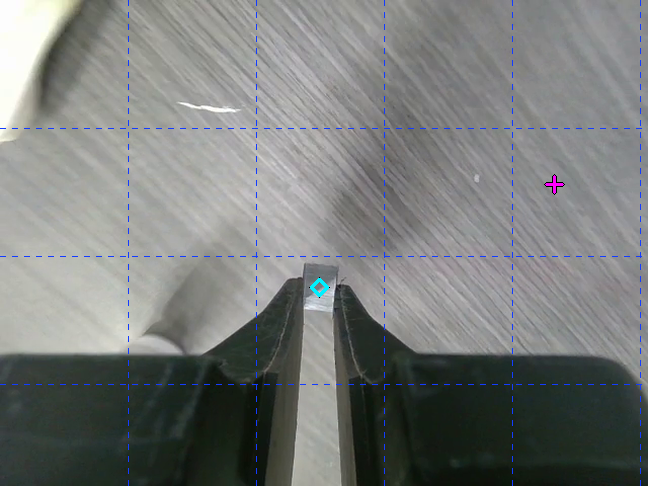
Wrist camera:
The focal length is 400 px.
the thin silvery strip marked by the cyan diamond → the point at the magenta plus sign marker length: 10.3 centimetres
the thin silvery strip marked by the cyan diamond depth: 14.3 centimetres
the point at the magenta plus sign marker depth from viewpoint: 15.9 centimetres
